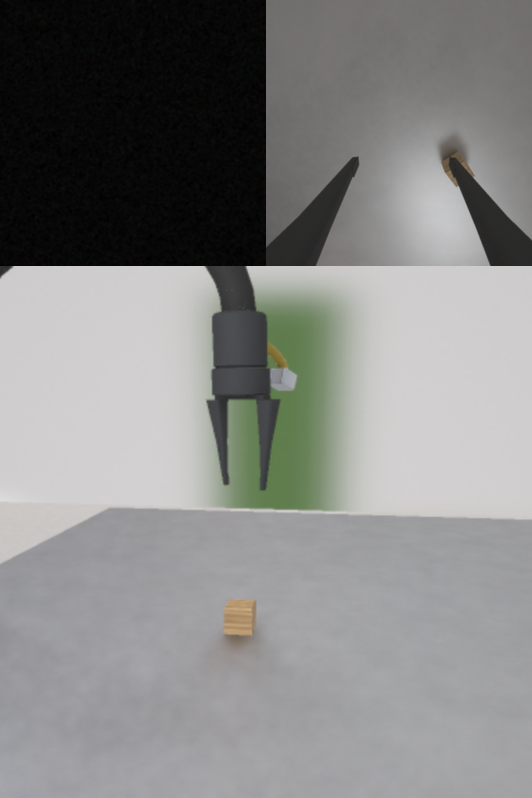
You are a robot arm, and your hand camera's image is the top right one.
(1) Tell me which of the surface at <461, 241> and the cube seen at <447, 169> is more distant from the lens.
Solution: The surface at <461, 241>
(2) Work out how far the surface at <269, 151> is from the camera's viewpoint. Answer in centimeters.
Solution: Approximately 32.6 centimetres
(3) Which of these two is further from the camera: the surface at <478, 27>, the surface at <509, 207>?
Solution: The surface at <509, 207>
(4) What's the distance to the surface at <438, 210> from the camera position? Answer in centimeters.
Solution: Approximately 36.7 centimetres
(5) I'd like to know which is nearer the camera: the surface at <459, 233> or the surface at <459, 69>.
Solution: The surface at <459, 69>
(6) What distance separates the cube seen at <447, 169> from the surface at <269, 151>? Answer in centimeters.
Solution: Approximately 28.9 centimetres
